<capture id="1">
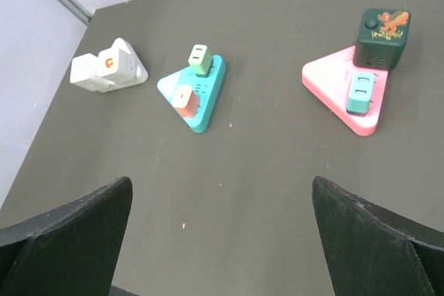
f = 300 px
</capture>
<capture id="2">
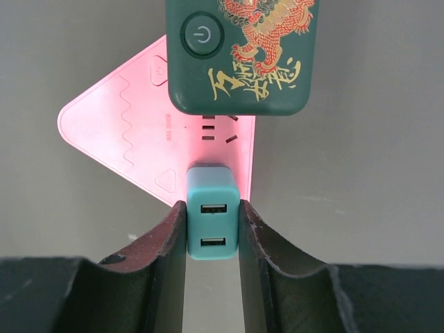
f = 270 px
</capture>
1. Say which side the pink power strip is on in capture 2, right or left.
Left
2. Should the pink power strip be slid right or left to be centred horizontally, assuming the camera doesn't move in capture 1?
Left
